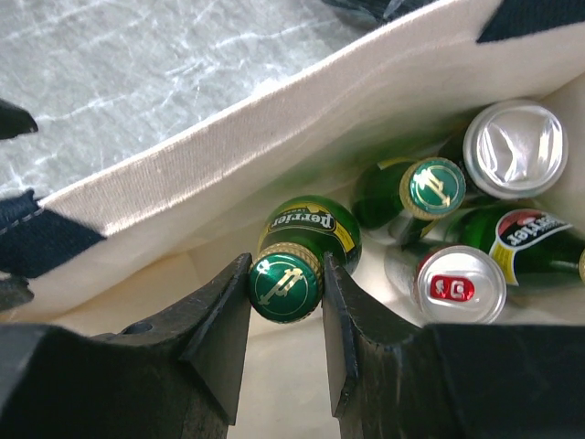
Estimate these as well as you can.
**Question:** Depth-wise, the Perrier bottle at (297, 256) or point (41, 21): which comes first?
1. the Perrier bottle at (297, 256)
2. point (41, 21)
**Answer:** 1

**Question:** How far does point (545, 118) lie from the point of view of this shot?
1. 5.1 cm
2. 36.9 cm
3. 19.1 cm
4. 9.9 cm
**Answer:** 3

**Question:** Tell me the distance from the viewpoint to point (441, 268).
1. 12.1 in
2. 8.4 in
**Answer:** 2

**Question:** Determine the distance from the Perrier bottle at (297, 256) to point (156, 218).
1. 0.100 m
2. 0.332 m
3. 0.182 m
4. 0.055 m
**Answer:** 4

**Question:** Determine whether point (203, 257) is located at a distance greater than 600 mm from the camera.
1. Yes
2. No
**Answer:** 2

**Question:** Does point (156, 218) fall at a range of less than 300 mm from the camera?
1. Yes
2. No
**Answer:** 1

